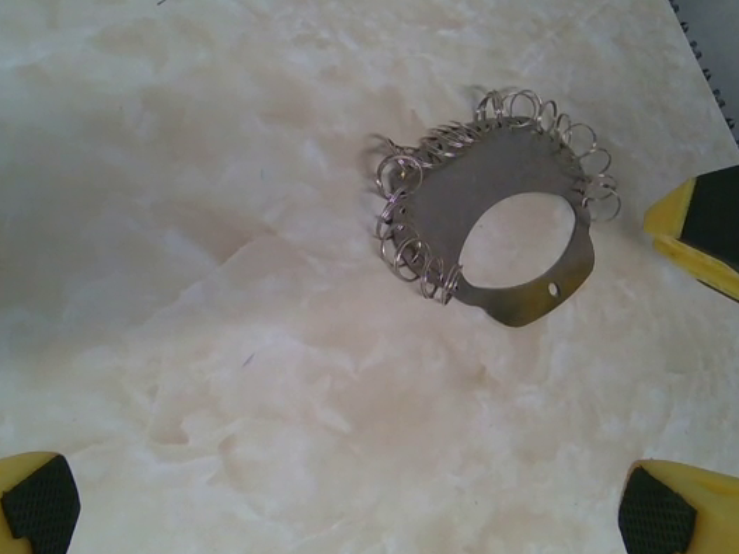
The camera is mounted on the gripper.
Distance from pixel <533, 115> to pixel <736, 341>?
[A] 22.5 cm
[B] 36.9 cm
[A] 22.5 cm
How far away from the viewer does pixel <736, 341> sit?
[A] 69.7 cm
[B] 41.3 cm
[B] 41.3 cm
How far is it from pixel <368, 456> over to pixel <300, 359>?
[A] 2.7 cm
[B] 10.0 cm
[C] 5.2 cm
[C] 5.2 cm
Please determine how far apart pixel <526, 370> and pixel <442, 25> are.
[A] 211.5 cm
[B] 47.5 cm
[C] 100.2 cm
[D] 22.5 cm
[D] 22.5 cm
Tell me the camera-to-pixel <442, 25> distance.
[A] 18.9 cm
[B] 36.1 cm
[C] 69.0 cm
[B] 36.1 cm
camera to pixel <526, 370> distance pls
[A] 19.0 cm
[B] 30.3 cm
[B] 30.3 cm
